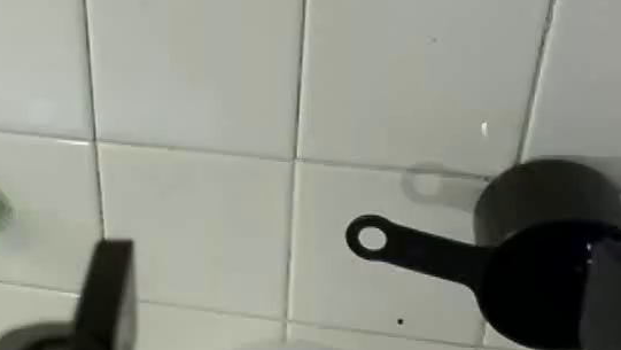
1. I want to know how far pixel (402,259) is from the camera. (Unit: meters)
Its depth is about 0.402 m.
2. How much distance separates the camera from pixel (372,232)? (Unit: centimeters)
Maybe 46.9 cm.
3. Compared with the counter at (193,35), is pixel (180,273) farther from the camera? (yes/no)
yes
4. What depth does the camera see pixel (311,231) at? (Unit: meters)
The depth is 0.478 m.
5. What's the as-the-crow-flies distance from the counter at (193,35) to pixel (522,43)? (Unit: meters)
It's about 0.158 m.
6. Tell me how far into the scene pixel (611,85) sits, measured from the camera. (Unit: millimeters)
Close to 414 mm.
